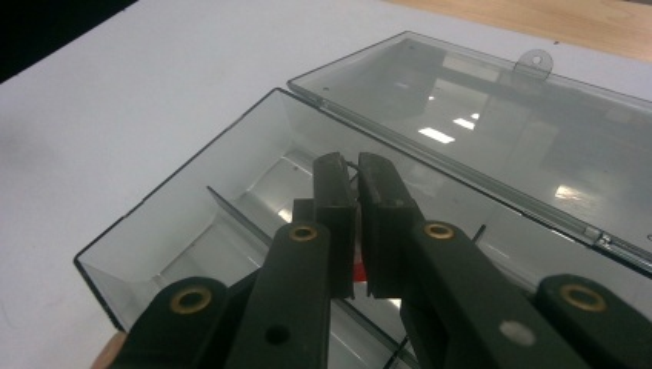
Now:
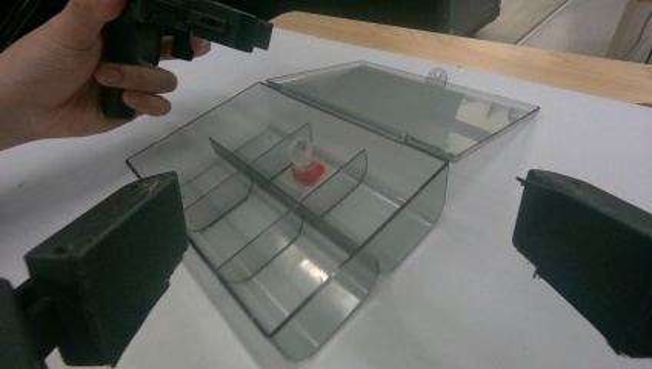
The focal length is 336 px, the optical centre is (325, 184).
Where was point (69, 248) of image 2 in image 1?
on the gripper
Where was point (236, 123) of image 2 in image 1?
[245, 154]
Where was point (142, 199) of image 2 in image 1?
on the gripper
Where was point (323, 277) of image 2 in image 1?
out of view
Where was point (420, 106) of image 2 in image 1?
[522, 116]
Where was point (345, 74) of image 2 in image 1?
[387, 54]
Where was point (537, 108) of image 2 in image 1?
out of view
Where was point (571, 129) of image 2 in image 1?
out of view
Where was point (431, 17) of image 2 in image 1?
out of view
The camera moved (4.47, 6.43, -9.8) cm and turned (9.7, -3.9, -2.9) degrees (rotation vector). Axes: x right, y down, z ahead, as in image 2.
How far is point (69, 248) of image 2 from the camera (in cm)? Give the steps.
In image 1: it moves with the camera, so can't triangulate
Depth ≈ 5.4 cm
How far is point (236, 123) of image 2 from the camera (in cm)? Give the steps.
In image 1: (245, 154)
Lens distortion: small
With the camera's turn undone = (245, 154) rotated by (-9.7, 3.9, 2.9) degrees = (269, 208)
Disparity in y = 208 − 123 = 85 px
Pixels from centre = 208 − 184 = 24 px
Depth = (focal length × move down − pixels from centre × move ahead) ÷ disparity = (336 × 6.43 − 24 × (-9.8)) ÷ 85 = (2160.48 − (-235.2)) ÷ 85 = 2395.68 ÷ 85 = 28.2 cm
